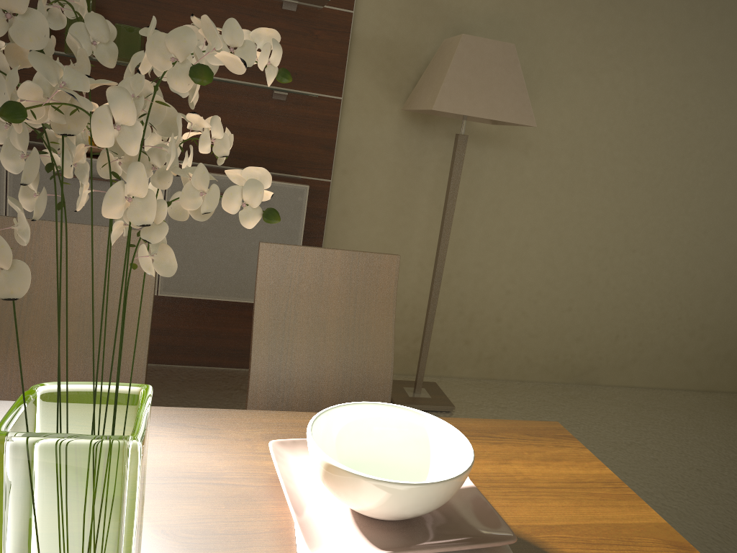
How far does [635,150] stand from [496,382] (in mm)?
1544

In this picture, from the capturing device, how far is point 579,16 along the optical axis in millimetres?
3346

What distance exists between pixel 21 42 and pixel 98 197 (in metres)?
2.47

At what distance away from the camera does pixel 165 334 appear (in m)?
3.24

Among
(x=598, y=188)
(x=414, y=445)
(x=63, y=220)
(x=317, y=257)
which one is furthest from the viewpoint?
(x=598, y=188)

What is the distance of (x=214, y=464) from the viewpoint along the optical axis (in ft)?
3.14

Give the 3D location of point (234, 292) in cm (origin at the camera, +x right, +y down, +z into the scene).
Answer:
(-61, 7, 291)

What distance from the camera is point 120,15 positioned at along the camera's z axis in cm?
284

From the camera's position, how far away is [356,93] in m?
3.19

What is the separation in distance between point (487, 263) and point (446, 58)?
1195 mm

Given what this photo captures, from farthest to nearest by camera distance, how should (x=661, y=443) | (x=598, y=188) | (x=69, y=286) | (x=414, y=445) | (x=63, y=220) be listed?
(x=598, y=188)
(x=661, y=443)
(x=63, y=220)
(x=69, y=286)
(x=414, y=445)

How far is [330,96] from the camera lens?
123 inches

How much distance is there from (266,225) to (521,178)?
1.47 meters

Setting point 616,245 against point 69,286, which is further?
point 616,245

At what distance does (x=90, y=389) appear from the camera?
59cm

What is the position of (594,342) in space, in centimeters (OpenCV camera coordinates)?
(137, 40, 387)

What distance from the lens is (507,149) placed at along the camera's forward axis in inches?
135

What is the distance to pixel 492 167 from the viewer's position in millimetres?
3445

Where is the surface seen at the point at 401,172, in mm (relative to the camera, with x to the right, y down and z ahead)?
(175, -545, 3342)

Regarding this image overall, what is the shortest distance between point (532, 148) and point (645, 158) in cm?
71

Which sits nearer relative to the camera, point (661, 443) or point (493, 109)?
point (493, 109)

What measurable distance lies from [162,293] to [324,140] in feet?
3.53

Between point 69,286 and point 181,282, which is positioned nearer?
point 69,286
